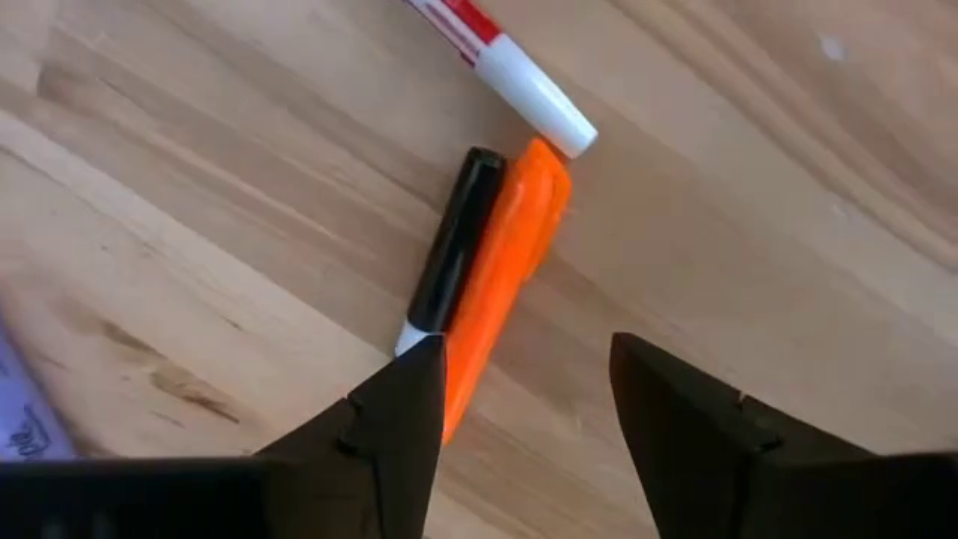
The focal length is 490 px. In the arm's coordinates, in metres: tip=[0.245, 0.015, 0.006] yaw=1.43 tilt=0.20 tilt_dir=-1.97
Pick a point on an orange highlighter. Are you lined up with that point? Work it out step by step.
Orange highlighter: pixel (536, 187)
Going straight down, the gripper lands at: (543, 311)
Gap right in the image: about -0.002 m
Gap up in the image: about 0.034 m
Image right, in the arm's axes = (cos(yaw), sin(yaw)) = (cos(1.43), sin(1.43)) = (0.140, 0.990)
Image up, in the arm's axes = (-sin(yaw), cos(yaw)) = (-0.990, 0.140)
Move = gap right * image right + gap up * image up = -0.002 * (0.140, 0.990) + 0.034 * (-0.990, 0.140) = (-0.034, 0.003) m
New position = tip + move = (0.245, 0.015) + (-0.034, 0.003) = (0.211, 0.018) m
Length of the move = sqrt((-0.034)^2 + 0.003^2) = 0.034 m
Lined up (within 0.02 m)? 0.034 >= 0.02, so no
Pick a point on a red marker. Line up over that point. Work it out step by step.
Red marker: pixel (503, 66)
Going straight down, the gripper lands at: (543, 311)
Gap right in the image: about -0.011 m
Gap up in the image: about 0.061 m
Image right, in the arm's axes = (cos(yaw), sin(yaw)) = (cos(1.43), sin(1.43)) = (0.140, 0.990)
Image up, in the arm's axes = (-sin(yaw), cos(yaw)) = (-0.990, 0.140)
Move = gap right * image right + gap up * image up = -0.011 * (0.140, 0.990) + 0.061 * (-0.990, 0.140) = (-0.062, -0.002) m
New position = tip + move = (0.245, 0.015) + (-0.062, -0.002) = (0.183, 0.013) m
Length of the move = sqrt((-0.062)^2 + (-0.002)^2) = 0.062 m
Lined up already (within 0.02 m)? 0.062 >= 0.02, so no
